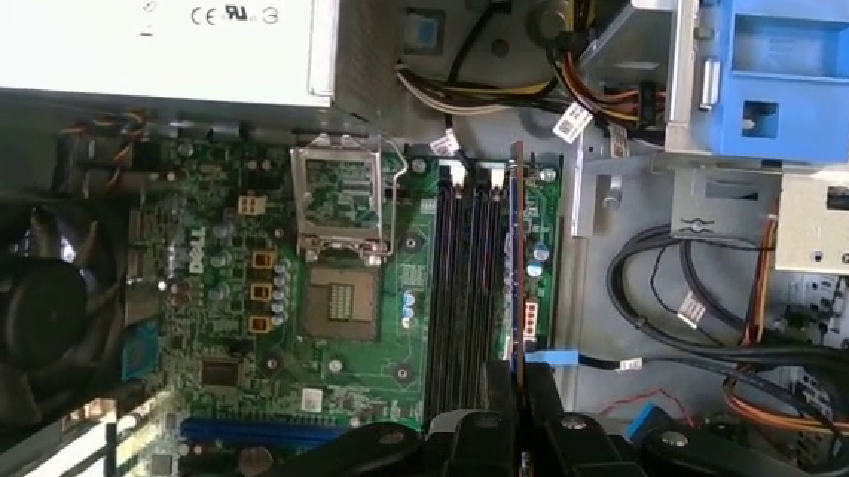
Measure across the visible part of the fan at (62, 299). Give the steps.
Real size ~ 9.0 cm
Edge pixels: (62, 201), (62, 412)
Size in the image = 412 - 201 = 211 px
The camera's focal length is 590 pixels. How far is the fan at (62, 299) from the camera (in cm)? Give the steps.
Distance from the camera = focal length * real size / size in the image = 590 * 9.0 / 211 = 25.2 cm
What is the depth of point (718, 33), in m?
0.178
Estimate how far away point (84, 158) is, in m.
0.273
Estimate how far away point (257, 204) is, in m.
0.323
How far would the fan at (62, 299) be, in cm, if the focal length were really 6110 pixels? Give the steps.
Distance from the camera = focal length * real size / size in the image = 6110 * 9.0 / 211 = 260.6 cm
